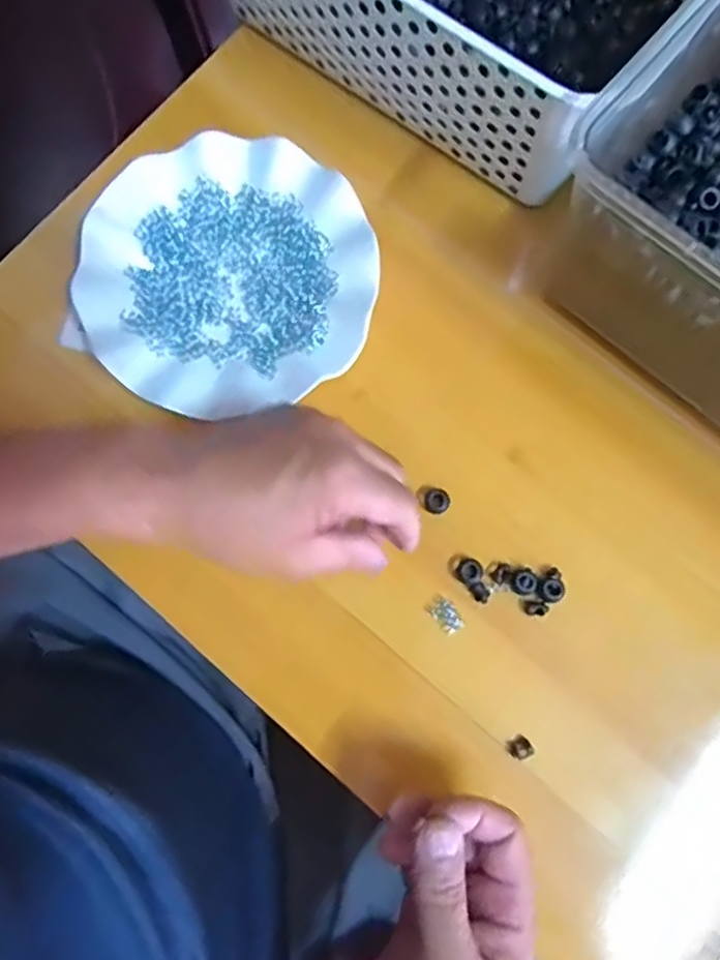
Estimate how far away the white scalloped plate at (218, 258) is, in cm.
41.0
